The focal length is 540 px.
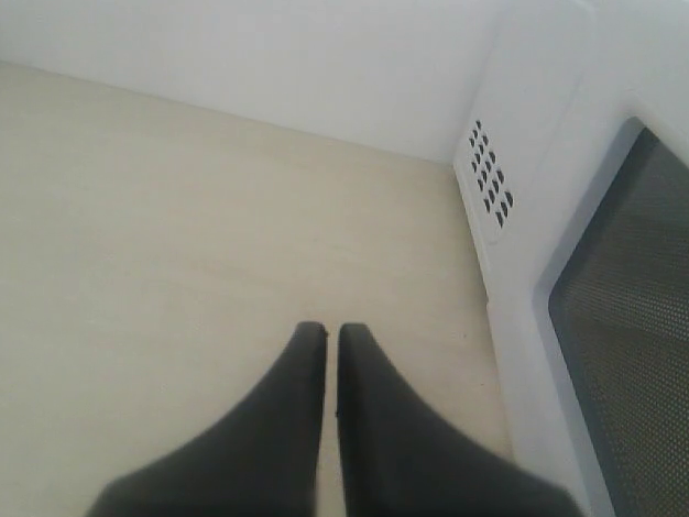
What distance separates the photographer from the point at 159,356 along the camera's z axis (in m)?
0.341

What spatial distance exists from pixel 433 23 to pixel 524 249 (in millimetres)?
303

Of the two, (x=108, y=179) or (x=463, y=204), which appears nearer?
(x=108, y=179)

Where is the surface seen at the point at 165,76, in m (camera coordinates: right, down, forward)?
(-0.208, -0.212, 0.625)

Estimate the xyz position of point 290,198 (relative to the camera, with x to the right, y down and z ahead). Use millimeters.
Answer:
(-53, -59, 526)

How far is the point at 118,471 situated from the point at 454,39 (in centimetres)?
50.9

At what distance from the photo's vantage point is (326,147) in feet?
2.082

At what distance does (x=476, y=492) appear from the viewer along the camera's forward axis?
0.187 feet

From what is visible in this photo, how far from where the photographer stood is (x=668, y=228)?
26.2cm

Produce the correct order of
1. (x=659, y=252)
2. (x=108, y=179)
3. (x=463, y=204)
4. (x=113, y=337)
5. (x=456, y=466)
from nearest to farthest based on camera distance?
(x=456, y=466)
(x=659, y=252)
(x=113, y=337)
(x=108, y=179)
(x=463, y=204)

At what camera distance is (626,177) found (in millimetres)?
299

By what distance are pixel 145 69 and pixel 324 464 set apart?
0.505 meters

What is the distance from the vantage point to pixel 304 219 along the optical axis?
50.1 centimetres

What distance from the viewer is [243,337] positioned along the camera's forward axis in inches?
14.54

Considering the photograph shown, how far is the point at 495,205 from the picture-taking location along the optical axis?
1.513 ft

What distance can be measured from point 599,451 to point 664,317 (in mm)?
78

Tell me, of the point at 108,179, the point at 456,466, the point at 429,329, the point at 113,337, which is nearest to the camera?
the point at 456,466

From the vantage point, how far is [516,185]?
42.6 centimetres

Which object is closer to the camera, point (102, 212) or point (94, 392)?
point (94, 392)

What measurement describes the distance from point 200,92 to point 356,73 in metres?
0.185

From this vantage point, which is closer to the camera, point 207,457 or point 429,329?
point 207,457

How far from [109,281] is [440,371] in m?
0.241

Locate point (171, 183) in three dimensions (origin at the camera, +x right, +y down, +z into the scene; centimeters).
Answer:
(-16.1, -7.0, 50.2)
